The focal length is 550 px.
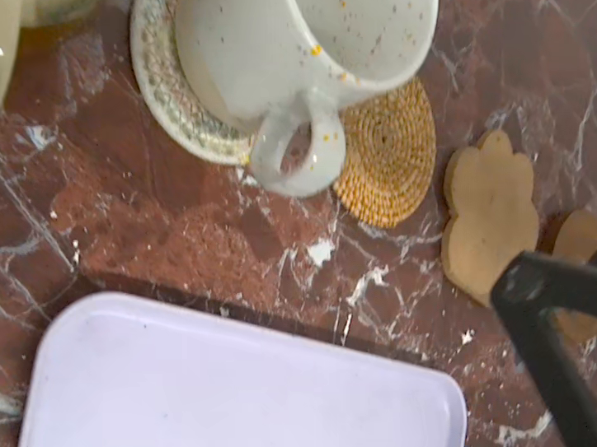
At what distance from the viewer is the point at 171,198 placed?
28.9cm

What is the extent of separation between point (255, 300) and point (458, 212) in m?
0.186

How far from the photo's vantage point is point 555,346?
14.7cm

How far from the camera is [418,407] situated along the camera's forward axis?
390mm

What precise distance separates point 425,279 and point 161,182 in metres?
0.211

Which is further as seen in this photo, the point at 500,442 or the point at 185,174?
the point at 500,442

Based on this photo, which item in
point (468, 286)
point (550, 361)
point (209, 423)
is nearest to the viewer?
point (550, 361)

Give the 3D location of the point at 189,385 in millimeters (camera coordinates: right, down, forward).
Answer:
(-58, 80, 278)

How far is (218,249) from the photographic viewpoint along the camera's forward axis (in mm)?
304

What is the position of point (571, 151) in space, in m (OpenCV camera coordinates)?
(0.241, -0.055, 0.550)

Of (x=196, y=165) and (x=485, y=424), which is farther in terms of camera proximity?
(x=485, y=424)

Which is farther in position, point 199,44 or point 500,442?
point 500,442

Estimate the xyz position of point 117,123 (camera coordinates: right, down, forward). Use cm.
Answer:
(-8.9, -4.4, 27.4)

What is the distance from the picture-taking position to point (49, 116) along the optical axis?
25.3 centimetres

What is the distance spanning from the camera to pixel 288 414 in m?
0.318

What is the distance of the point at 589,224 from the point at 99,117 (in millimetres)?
451

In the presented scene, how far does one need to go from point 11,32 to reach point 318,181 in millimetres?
123

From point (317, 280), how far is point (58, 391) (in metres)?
0.168

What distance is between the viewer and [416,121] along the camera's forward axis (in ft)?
1.341

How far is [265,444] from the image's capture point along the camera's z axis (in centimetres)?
30.6

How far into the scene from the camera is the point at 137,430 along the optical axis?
0.845 feet

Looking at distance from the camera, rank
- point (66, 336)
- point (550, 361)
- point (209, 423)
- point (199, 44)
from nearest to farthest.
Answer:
point (550, 361) → point (66, 336) → point (199, 44) → point (209, 423)

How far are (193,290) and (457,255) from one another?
21.6 centimetres
